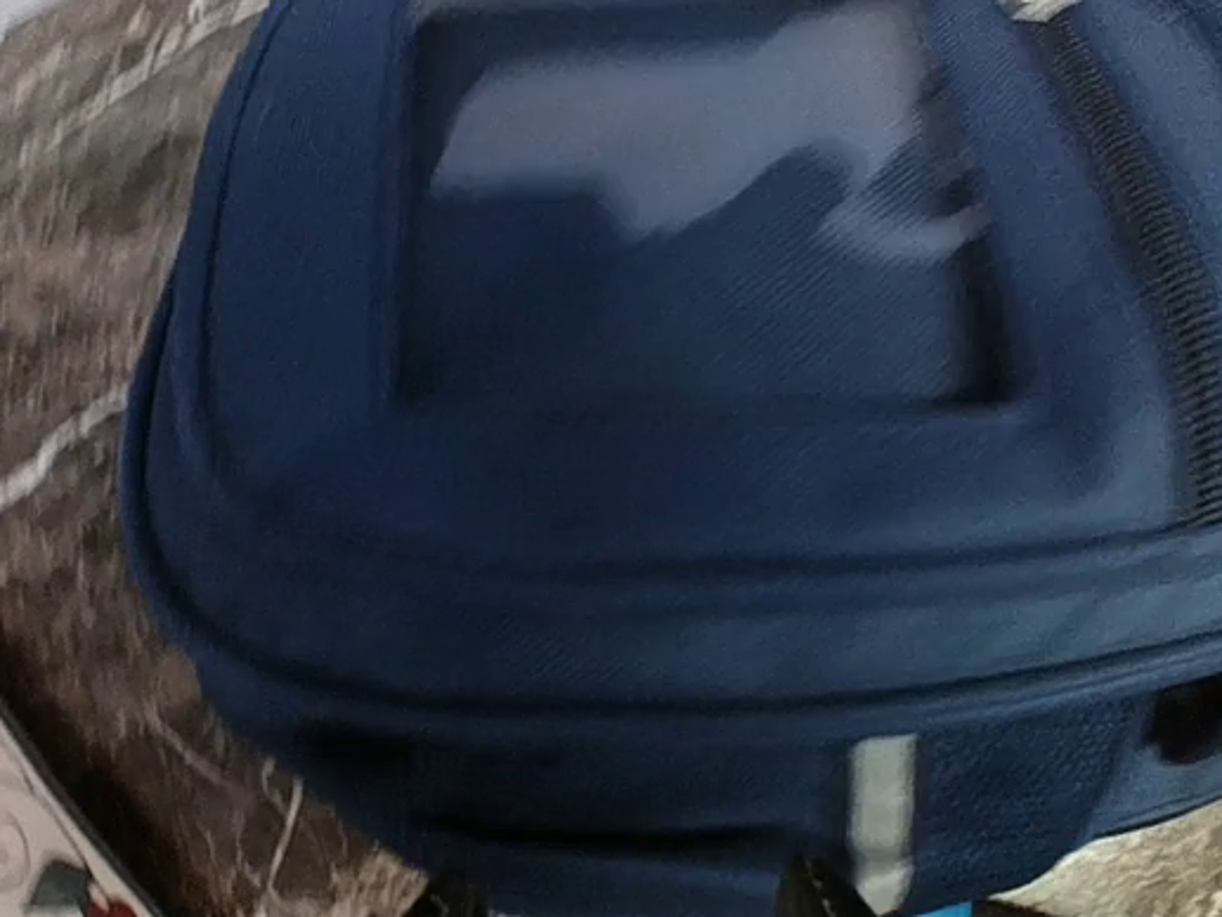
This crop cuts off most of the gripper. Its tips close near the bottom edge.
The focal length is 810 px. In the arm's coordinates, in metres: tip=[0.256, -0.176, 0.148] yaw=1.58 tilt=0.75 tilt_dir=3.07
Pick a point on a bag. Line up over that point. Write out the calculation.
Bag: pixel (767, 384)
Where the gripper would land: (618, 850)
Gap right in the picture ≈ 0.017 m
Gap up in the picture ≈ 0.064 m
Picture right, in the arm's axes = (cos(yaw), sin(yaw)) = (cos(1.58), sin(1.58)) = (-0.009, 1.000)
Picture up, in the arm's axes = (-sin(yaw), cos(yaw)) = (-1.000, -0.009)
Move = gap right × picture right + gap up × picture up = 0.017 × (-0.009, 1.000) + 0.064 × (-1.000, -0.009) = (-0.064, 0.016) m
New position = tip + move = (0.256, -0.176) + (-0.064, 0.016) = (0.192, -0.160) m
Distance to move = √((-0.064)² + 0.016²) = 0.066 m
Lined up before moving (within 0.02 m)? 0.066 ≥ 0.02, so no
